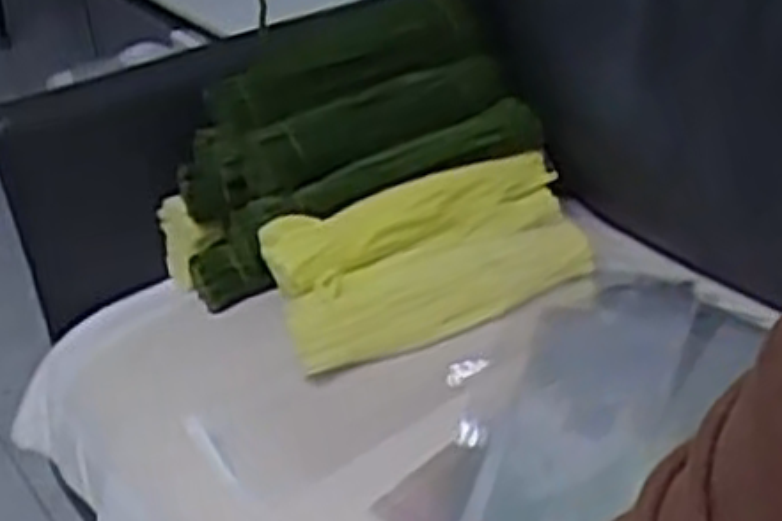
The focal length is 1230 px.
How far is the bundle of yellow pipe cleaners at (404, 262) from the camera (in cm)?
116.5
